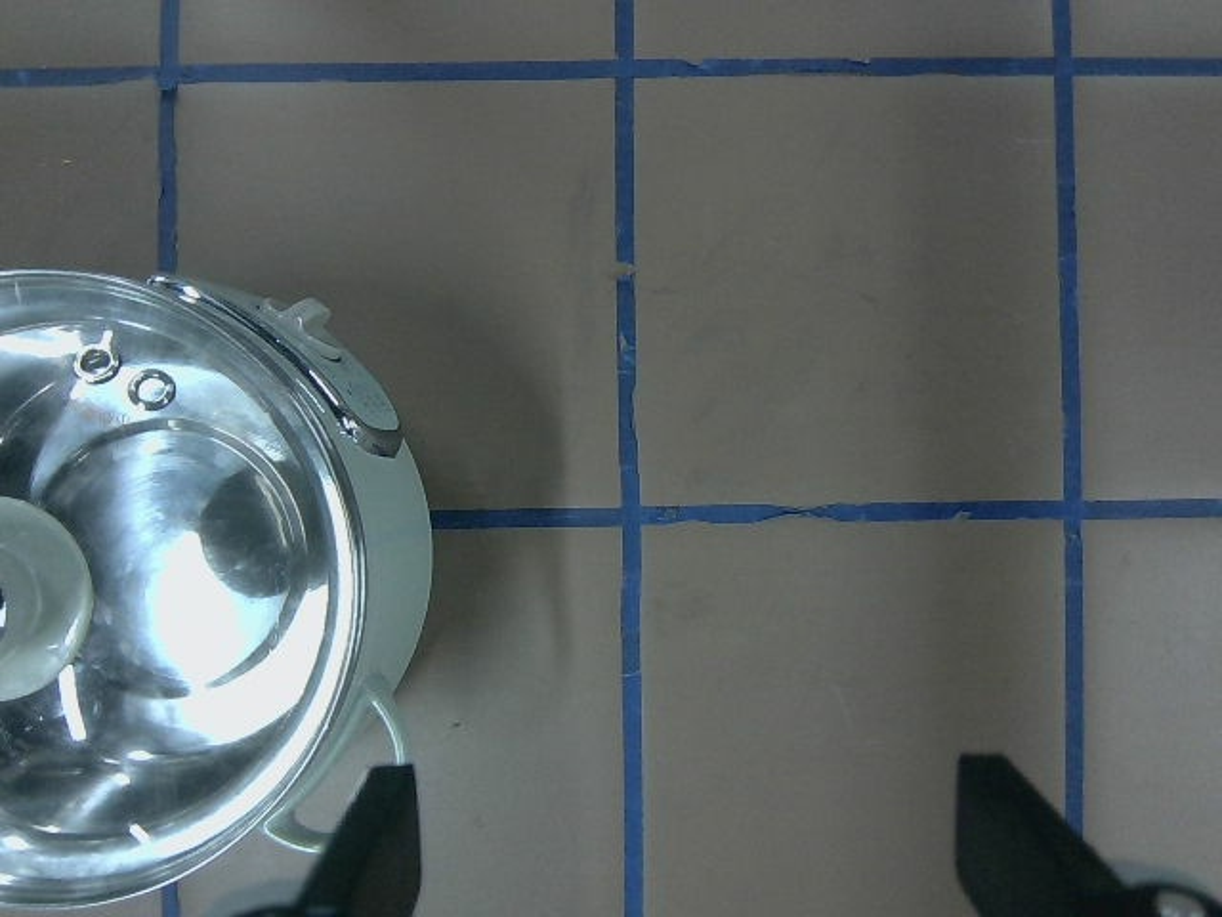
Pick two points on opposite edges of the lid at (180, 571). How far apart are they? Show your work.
True span ≈ 21.6 cm
Edges: (180, 300), (180, 872)
Apparent span = 872 - 300 = 572 px
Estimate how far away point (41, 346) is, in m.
0.356
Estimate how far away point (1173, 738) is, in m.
0.474
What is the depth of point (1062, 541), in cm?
47.3
